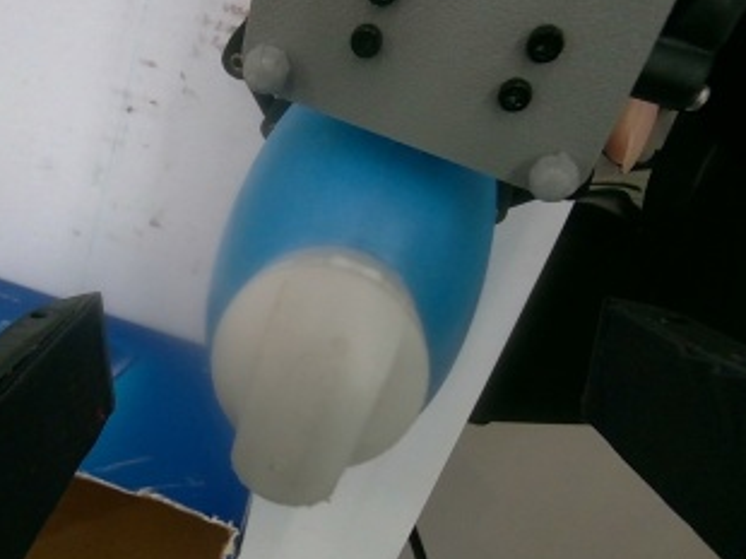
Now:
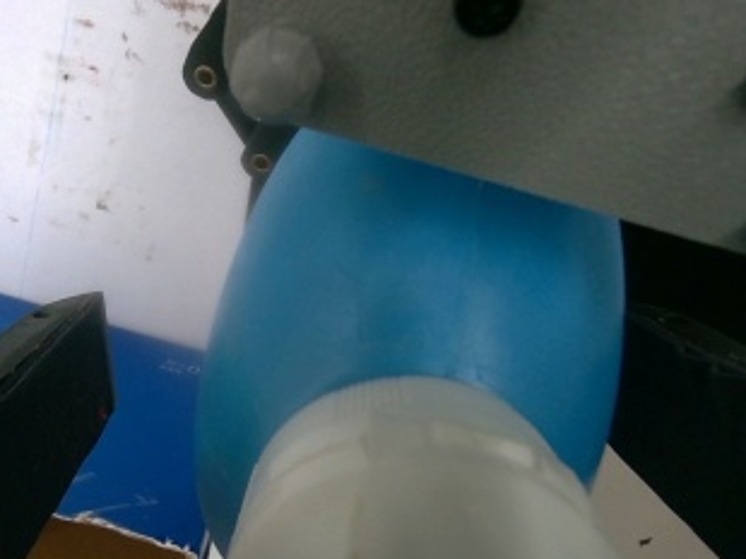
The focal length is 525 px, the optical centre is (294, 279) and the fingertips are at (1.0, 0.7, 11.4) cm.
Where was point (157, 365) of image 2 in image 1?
[200, 368]
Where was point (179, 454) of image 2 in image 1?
[221, 445]
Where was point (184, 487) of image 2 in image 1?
[223, 473]
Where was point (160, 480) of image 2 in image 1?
[203, 466]
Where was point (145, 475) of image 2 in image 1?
[191, 461]
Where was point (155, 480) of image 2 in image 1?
[199, 466]
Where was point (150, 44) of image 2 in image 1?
[204, 82]
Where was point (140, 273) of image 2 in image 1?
[187, 285]
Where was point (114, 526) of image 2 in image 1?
[170, 501]
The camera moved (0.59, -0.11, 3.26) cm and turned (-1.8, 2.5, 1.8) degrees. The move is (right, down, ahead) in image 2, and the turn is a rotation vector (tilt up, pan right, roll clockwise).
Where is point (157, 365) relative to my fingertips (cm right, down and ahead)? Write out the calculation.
Same point in image 1: (200, 368)
Lens distortion: small
With the camera's turn undone = (200, 368) rotated by (1.8, -2.5, -1.8) degrees = (179, 355)
Shift in x = 179 − 157 = 22 px
Pixels from centre = 179 − 294 = -115 px
Depth = (focal length × move right − pixels from centre × move ahead) / shift = (525 × 0.59 − (-115) × 3.26) / 22 = (309.75 − (-374.9)) / 22 = 684.65 / 22 = 31.1 cm
Right of the camera = (x − centre x) × depth / focal length = (157 − 294) × 31.1 / 525 = -8.1 cm
Down from the camera = (y − centre y) × depth / focal length = (365 − 279) × 31.1 / 525 = 5.1 cm
From the fingertips = (right, down, depth) − fingertips = (-8.1, 5.1, 31.1) − (1.0, 0.7, 11.4) = (-9.1, 4.4, 19.7) cm
Between the fingers? no
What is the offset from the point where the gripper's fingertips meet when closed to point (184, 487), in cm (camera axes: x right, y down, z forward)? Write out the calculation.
Same point in image 1: (223, 473)
Lens distortion: small
With the camera's turn undone = (223, 473) rotated by (1.8, -2.5, -1.8) degrees = (206, 458)
Shift in y = 458 − 487 = -29 px
Pixels from centre = 458 − 279 = 179 px
Depth = (focal length × move down − pixels from centre × move ahead) / shift = (525 × (-0.11) − 179 × 3.26) / (-29) = (-57.75 − 583.54) / (-29) = -641.29 / (-29) = 22.1 cm
Right of the camera = (x − centre x) × depth / focal length = (184 − 294) × 22.1 / 525 = -4.6 cm
Down from the camera = (y − centre y) × depth / focal length = (487 − 279) × 22.1 / 525 = 8.8 cm
From the fingertips = (right, down, depth) − fingertips = (-4.6, 8.8, 22.1) − (1.0, 0.7, 11.4) = (-5.6, 8.1, 10.7) cm
Between the fingers? no
